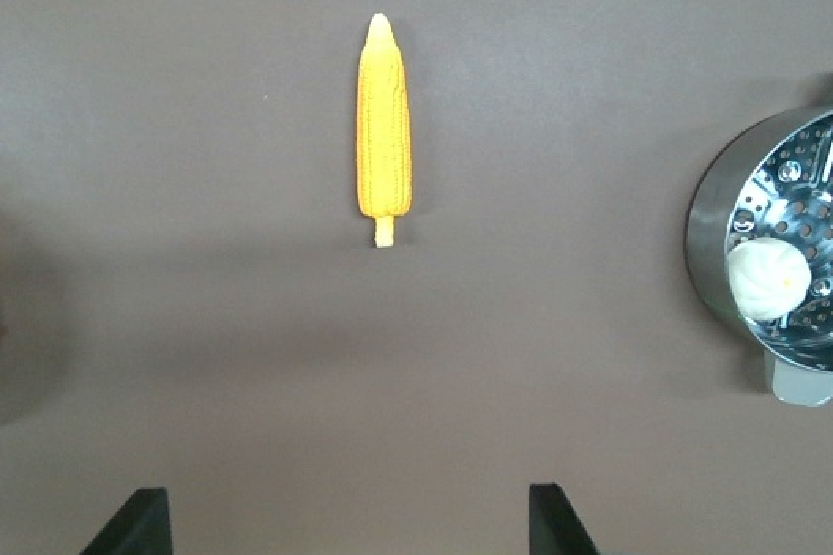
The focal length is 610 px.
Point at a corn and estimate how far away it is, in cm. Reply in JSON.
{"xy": [382, 103], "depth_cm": 53.8}
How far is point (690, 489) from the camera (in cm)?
64.7
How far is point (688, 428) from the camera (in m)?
0.63
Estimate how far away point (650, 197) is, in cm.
58.8
